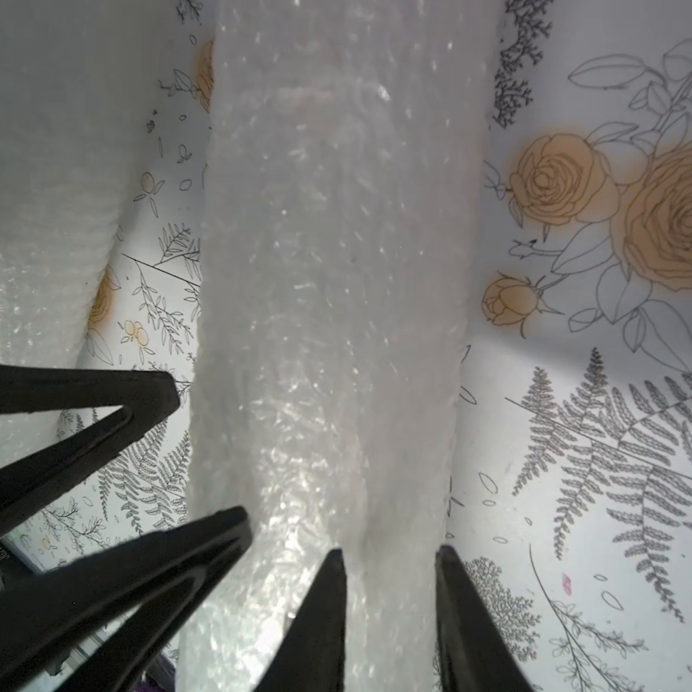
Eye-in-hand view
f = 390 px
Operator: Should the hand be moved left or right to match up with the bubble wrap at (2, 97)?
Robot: Left.
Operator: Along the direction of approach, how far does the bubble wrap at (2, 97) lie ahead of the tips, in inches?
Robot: 3.7 inches.
